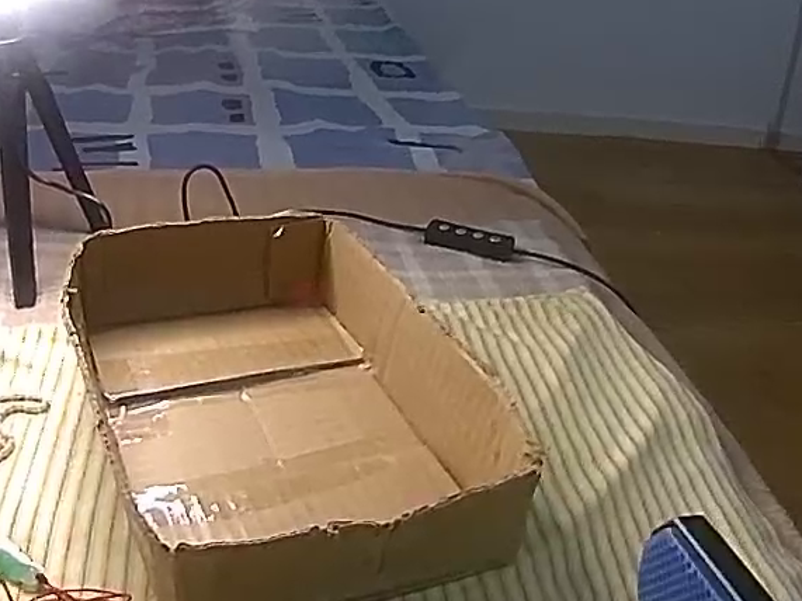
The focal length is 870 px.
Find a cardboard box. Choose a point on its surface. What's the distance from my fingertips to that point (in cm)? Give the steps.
Where the fingertips would meet: at (280, 494), depth: about 12.9 cm
Cardboard box: at (309, 450), depth: about 43.6 cm
Ahead = object depth - fingertip depth = 43.6 - 12.9 = 30.7 cm
Right of the fingertips: about 1.8 cm
Down from the fingertips: about 6.3 cm
Straight-line distance = sqrt(ahead^2 + right^2 + down^2) = sqrt(30.7^2 + 1.8^2 + 6.3^2) = 31.4 cm
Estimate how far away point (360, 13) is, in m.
1.553
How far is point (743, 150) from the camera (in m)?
2.001
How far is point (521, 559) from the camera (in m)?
0.374
